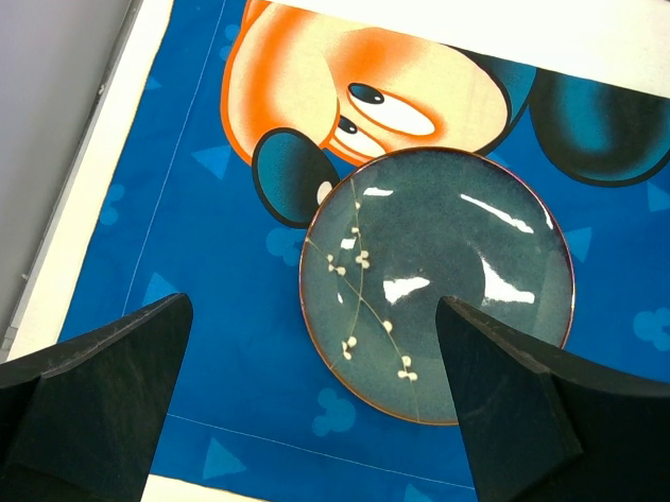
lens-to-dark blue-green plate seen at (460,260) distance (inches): 13.4
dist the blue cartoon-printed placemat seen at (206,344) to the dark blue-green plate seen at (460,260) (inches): 8.5
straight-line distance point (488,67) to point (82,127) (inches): 15.4
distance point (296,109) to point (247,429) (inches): 10.5
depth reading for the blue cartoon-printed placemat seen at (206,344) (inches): 12.8
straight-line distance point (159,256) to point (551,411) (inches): 12.6
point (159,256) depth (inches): 13.2
